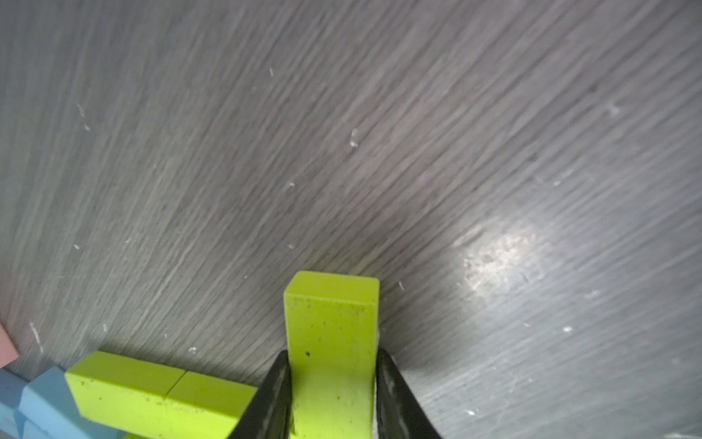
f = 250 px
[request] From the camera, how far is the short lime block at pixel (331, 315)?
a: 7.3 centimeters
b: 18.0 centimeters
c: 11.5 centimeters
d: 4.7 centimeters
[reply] a: 7.3 centimeters
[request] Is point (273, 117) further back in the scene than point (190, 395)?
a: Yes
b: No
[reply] b: No
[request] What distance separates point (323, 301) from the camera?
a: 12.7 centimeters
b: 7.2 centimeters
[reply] b: 7.2 centimeters
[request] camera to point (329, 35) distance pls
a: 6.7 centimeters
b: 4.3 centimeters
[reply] a: 6.7 centimeters
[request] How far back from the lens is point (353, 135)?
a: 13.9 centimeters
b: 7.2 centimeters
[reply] b: 7.2 centimeters
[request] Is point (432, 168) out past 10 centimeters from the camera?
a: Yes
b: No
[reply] b: No
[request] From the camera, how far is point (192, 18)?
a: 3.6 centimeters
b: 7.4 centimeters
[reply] b: 7.4 centimeters
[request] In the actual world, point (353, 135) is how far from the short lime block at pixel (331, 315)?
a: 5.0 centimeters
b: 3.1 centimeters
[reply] a: 5.0 centimeters
